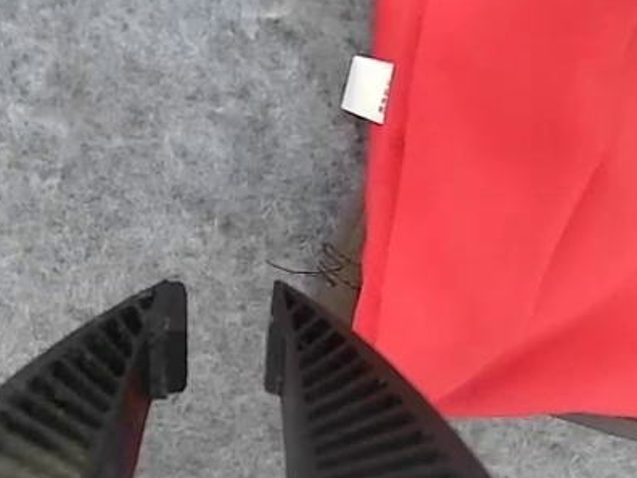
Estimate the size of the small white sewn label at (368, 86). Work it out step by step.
Actual size ~ 1.4 cm
Opposite edges: (361, 116), (375, 59)
Apparent size = sqrt((375 - 361)**2 + (116 - 59)**2) = 59 px
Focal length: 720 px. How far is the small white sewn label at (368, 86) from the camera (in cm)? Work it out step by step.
Distance from the camera = focal length * actual size / apparent size = 720 * 1.4 / 59 = 17.1 cm
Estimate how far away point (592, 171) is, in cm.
17.2
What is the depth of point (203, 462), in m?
0.24
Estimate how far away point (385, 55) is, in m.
0.18
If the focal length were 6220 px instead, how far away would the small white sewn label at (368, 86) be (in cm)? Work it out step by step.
Distance from the camera = focal length * actual size / apparent size = 6220 * 1.4 / 59 = 147.6 cm
